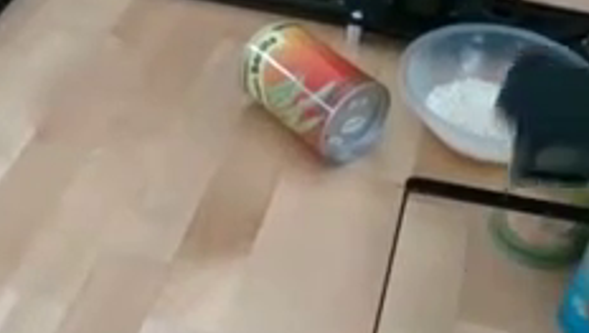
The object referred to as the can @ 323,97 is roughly 0.124 m long.
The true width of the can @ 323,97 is 0.065 m.
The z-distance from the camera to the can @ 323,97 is 0.592 m.
